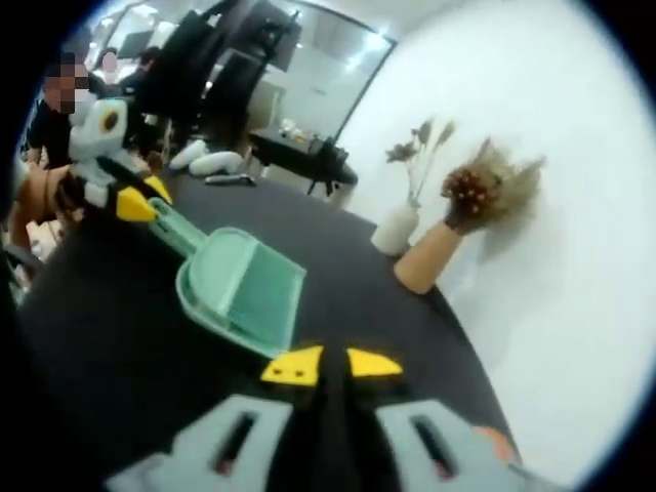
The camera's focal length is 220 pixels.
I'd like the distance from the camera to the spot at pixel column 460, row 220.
About 32.7 cm
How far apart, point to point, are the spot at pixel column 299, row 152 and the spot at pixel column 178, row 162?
About 84.0 cm
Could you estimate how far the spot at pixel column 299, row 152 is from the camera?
About 107.8 cm
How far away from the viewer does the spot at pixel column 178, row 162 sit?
About 32.0 cm
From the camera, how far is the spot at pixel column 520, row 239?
About 31.0 cm
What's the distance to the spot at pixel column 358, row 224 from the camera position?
About 54.5 cm
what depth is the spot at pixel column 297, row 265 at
About 27.5 cm
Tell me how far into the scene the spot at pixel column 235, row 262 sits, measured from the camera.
About 20.2 cm
